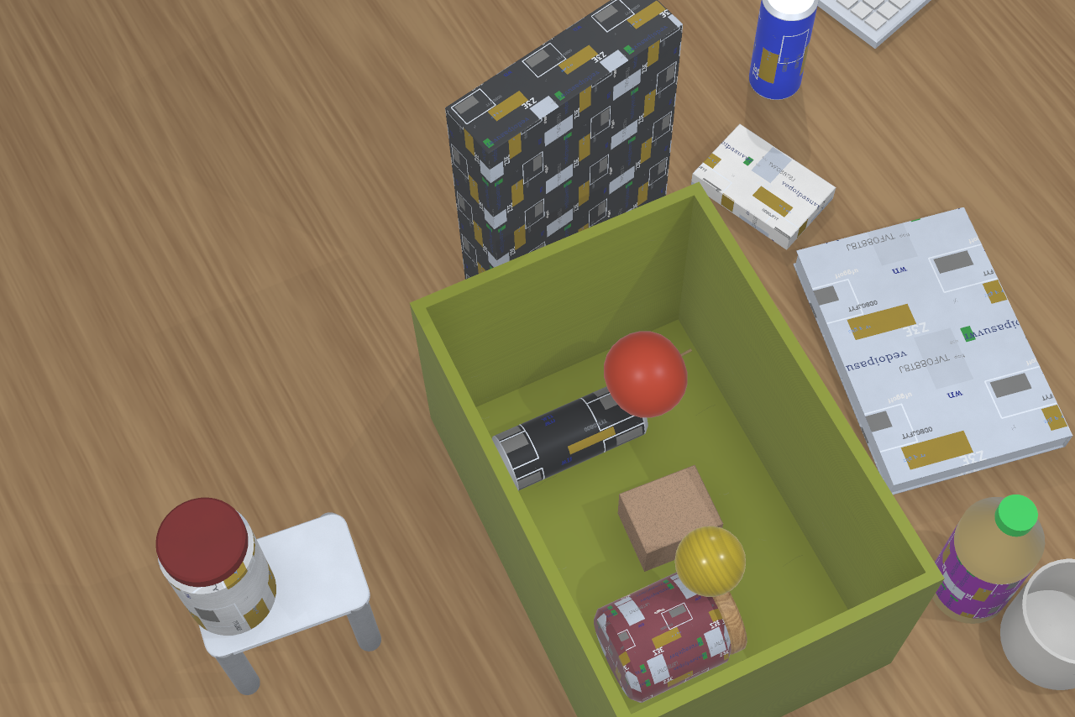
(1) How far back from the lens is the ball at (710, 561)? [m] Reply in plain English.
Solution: Close to 1.3 m.
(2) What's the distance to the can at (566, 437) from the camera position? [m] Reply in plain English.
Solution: Approximately 1.4 m.
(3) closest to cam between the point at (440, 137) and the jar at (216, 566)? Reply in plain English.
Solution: The nearer one is the jar at (216, 566).
